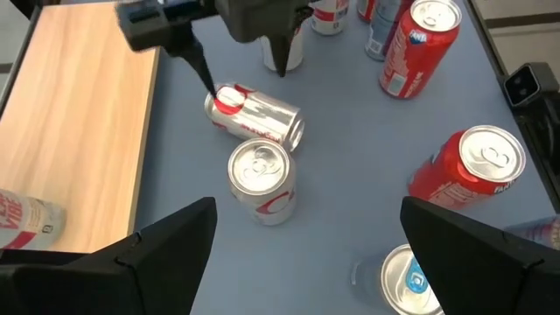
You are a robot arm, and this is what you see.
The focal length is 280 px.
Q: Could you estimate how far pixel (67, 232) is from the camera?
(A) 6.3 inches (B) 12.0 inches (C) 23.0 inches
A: (B)
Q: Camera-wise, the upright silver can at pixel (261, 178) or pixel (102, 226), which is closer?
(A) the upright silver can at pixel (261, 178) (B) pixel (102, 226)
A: (A)
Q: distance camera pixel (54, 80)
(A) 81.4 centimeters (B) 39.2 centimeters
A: (B)
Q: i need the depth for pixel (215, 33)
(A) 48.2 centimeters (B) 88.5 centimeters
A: (A)
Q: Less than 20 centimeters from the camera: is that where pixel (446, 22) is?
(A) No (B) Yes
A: (A)
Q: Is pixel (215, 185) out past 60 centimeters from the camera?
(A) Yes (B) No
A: (B)
